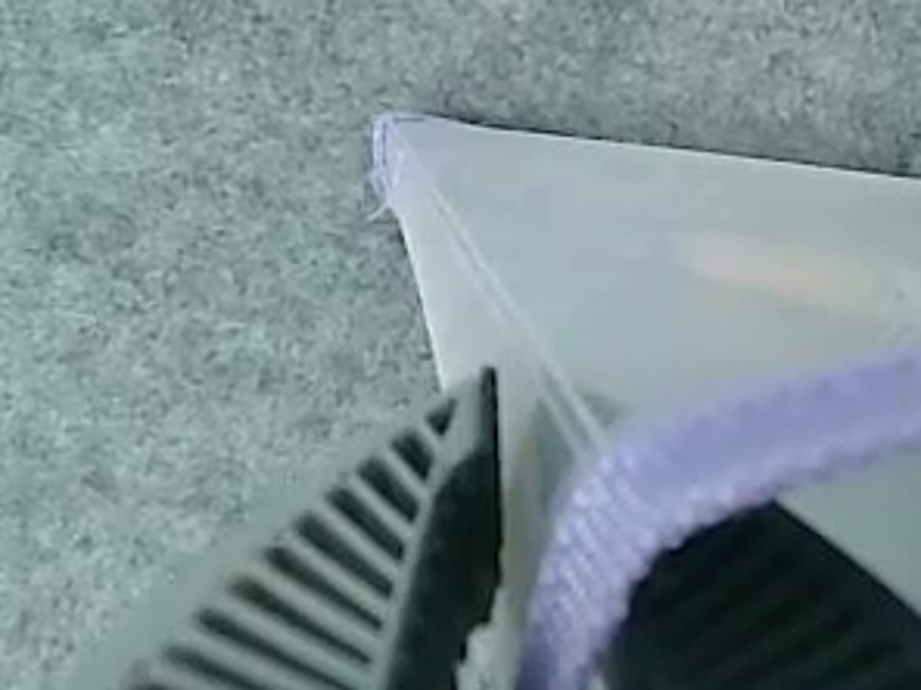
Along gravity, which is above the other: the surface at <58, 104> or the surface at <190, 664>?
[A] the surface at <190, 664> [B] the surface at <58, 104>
[A] the surface at <190, 664>
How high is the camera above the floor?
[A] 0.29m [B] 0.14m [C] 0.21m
[A] 0.29m
